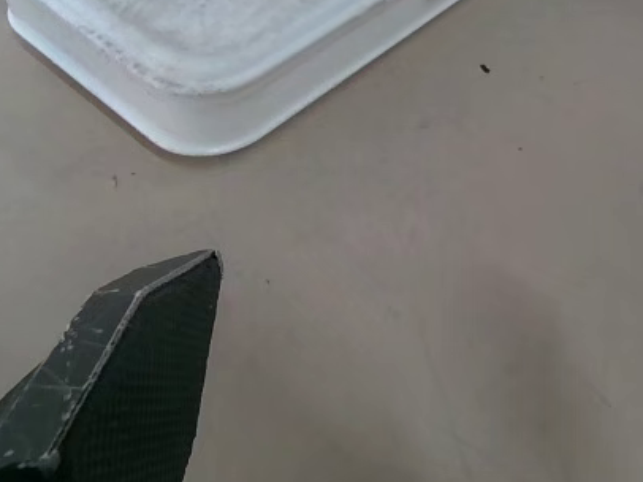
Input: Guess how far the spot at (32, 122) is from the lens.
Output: 16.8cm
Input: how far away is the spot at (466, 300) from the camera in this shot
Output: 13.8cm
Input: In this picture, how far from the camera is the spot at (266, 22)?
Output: 15.1cm
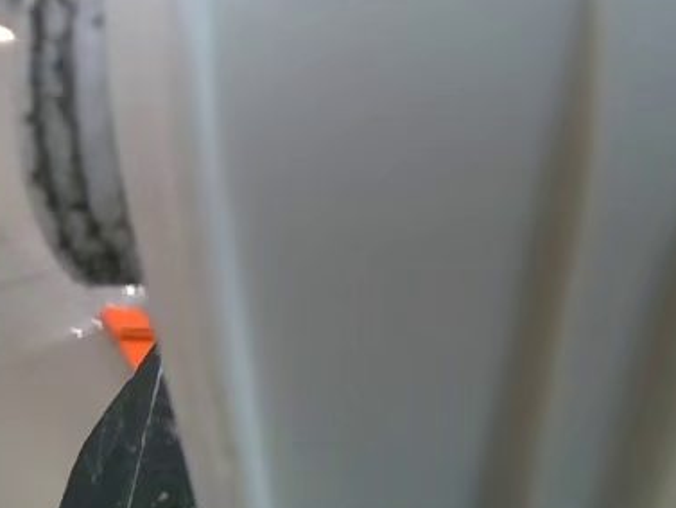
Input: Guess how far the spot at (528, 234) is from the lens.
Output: 5.2cm
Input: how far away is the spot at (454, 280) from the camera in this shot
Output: 5.3cm
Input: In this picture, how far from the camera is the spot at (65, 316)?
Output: 33.1cm
